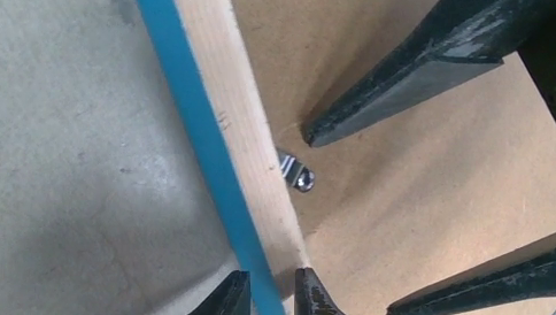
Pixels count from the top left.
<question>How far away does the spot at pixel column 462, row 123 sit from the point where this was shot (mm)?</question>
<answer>Around 209 mm.</answer>
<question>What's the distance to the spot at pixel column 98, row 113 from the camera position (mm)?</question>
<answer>I'd estimate 126 mm.</answer>
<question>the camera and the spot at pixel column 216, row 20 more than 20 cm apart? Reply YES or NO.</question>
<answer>NO.</answer>
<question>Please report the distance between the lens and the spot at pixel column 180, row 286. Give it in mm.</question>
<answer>Maybe 149 mm.</answer>
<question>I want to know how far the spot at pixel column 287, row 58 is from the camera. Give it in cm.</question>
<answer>Approximately 14.7 cm.</answer>
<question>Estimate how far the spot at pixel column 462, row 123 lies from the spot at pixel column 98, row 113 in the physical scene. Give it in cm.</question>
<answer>Best guess: 14.8 cm.</answer>
